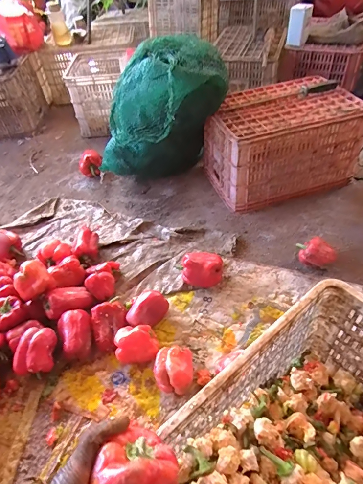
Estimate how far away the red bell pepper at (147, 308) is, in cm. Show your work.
Opposite edges: (129, 309), (168, 309)
True size ≈ 10.8 cm
Apparent size = 168 − 129 = 39 px
Focal length ≈ 350 px
Distance from the camera = focal length × true size ÷ apparent size = 350 × 10.8 ÷ 39 = 96.9 cm
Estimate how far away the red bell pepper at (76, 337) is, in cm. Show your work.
Opposite edges: (75, 309), (75, 359)
True size ≈ 13.2 cm
Apparent size = 359 − 309 = 50 px
Distance from the camera = focal length × true size ÷ apparent size = 350 × 13.2 ÷ 50 = 92.4 cm
